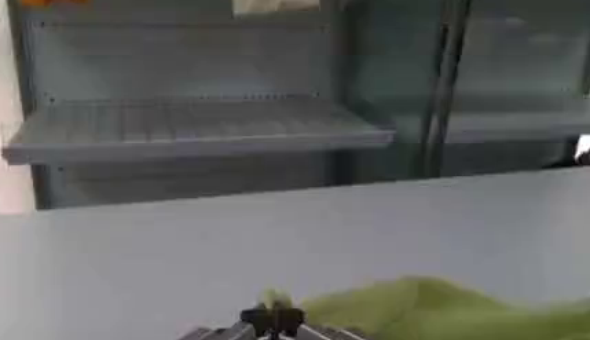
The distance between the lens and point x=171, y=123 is 1.12 m.
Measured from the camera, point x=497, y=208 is 0.60 m away.
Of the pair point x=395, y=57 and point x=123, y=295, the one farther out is point x=395, y=57.
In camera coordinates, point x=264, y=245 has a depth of 0.46 m.
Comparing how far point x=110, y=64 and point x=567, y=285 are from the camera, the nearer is point x=567, y=285.
